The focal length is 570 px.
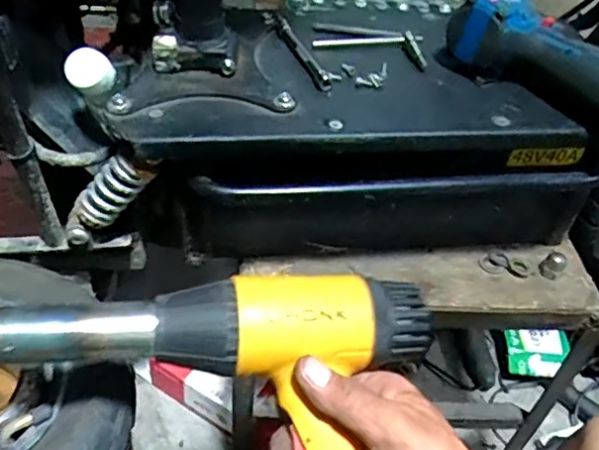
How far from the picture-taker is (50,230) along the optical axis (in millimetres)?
486

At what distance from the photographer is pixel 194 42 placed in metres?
0.464

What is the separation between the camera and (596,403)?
2.859 feet

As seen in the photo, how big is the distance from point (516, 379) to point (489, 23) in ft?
2.013

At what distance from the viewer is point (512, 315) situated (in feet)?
1.757

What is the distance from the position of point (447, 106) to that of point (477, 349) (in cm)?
54.9

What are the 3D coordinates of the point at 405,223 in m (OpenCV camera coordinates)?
(0.099, -0.001, 0.533)

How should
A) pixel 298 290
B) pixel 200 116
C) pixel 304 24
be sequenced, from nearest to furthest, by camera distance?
pixel 298 290 → pixel 200 116 → pixel 304 24

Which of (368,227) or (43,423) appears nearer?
(43,423)

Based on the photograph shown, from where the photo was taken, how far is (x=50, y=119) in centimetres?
46.5

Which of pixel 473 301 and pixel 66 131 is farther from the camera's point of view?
pixel 473 301

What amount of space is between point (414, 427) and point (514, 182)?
25.8cm

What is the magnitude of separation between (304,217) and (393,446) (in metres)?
0.247

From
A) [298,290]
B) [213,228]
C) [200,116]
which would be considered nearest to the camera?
[298,290]

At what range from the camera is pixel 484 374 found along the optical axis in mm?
898

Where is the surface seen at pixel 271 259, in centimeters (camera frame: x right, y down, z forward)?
(-2.6, 3.3, 54.5)

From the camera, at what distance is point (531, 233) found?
567 mm

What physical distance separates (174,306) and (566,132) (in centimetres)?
35.0

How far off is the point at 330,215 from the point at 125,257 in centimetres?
19.7

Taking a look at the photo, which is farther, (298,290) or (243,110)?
(243,110)

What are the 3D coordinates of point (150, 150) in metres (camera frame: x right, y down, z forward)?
(-0.108, -0.055, 0.418)

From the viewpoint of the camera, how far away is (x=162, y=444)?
775mm

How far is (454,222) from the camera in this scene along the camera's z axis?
56.6 centimetres
